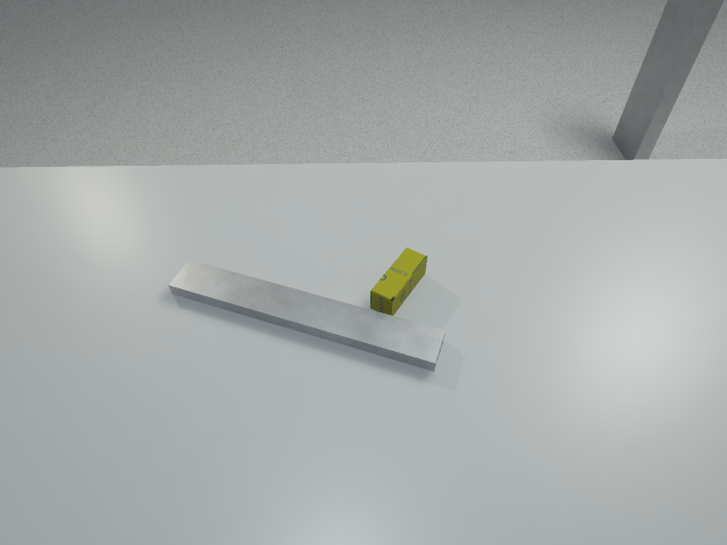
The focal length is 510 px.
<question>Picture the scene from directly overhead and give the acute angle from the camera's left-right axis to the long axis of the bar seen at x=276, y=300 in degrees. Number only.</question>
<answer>20</answer>
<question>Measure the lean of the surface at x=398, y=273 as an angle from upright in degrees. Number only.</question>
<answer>90</answer>
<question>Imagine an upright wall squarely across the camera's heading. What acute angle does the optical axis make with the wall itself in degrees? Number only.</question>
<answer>44</answer>
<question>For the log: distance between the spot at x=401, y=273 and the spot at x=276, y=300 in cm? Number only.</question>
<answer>10.7</answer>
